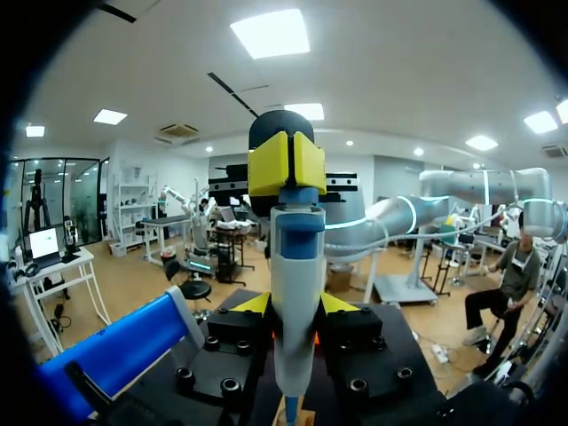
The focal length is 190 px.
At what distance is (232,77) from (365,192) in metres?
4.440

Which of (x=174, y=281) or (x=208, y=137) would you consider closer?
(x=174, y=281)

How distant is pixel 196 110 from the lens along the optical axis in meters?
2.422

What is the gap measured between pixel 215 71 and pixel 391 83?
6.835 ft

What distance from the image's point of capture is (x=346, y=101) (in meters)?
2.295

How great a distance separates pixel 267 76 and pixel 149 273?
126.28 inches

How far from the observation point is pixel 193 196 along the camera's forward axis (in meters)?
3.006

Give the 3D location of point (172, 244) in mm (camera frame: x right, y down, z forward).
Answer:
(-2904, 535, 3861)

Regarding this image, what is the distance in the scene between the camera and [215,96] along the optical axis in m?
2.075

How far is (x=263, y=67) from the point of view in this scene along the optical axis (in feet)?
5.091

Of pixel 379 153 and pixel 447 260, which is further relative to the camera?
pixel 379 153

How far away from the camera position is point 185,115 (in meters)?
2.514

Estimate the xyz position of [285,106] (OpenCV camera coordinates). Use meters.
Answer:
(-0.122, -1.810, 2.535)

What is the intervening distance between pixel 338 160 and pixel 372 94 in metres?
3.055

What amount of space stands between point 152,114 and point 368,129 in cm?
405.9

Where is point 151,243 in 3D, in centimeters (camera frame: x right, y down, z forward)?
(-344.6, 51.8, 361.8)

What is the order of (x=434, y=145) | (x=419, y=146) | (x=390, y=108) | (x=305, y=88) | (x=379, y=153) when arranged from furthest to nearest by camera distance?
(x=379, y=153)
(x=419, y=146)
(x=434, y=145)
(x=390, y=108)
(x=305, y=88)

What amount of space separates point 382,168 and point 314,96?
11.347 ft

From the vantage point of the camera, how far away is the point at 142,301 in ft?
4.972

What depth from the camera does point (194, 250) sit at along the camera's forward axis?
8.370 feet

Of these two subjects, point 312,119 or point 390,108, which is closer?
point 390,108

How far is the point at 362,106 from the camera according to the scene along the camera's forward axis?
237.4cm

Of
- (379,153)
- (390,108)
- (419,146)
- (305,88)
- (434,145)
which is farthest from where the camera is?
(379,153)
